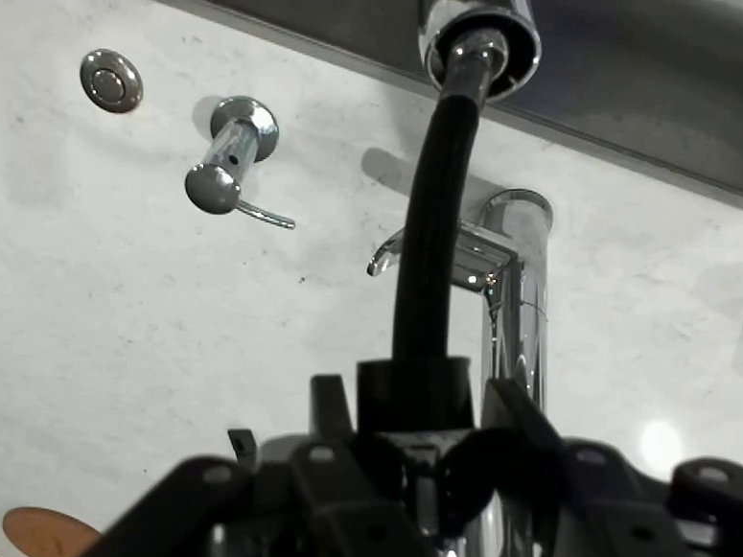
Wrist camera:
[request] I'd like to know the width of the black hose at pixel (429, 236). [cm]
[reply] around 1.3cm
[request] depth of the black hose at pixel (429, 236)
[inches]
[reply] around 6.9in
